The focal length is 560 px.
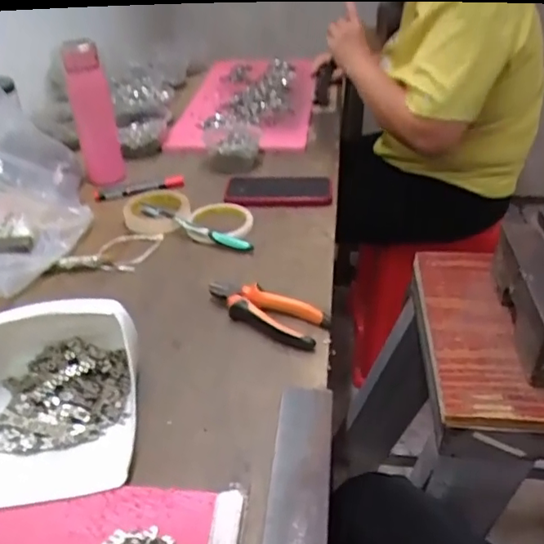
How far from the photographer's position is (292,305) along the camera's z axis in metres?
0.636

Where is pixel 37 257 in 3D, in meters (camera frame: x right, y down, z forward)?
(-0.309, -0.019, 0.733)

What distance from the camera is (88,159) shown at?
905mm

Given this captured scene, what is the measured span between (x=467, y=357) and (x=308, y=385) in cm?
19.7

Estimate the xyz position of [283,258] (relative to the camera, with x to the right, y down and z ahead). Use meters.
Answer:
(0.016, -0.018, 0.737)

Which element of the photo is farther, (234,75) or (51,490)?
(234,75)

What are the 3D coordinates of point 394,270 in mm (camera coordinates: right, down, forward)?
(296, -3, 1349)

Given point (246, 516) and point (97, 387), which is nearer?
point (246, 516)

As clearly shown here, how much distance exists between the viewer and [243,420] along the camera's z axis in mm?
526

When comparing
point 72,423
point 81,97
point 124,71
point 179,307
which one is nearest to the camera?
point 72,423

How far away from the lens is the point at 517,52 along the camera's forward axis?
0.985 m

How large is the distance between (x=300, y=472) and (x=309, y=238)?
1.234 ft

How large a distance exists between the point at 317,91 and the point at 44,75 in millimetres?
557

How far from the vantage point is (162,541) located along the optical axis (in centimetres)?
41.6

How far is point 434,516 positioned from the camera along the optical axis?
598mm

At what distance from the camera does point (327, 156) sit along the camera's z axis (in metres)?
0.993

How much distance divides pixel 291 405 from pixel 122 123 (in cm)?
73.9

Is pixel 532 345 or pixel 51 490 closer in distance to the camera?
pixel 51 490

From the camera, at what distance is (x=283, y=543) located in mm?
418

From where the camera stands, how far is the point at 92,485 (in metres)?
0.458

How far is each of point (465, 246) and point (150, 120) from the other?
0.711m

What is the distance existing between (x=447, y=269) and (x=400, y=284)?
607 millimetres

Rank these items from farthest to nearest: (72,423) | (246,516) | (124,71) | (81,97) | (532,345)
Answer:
(124,71) > (81,97) > (532,345) > (72,423) > (246,516)
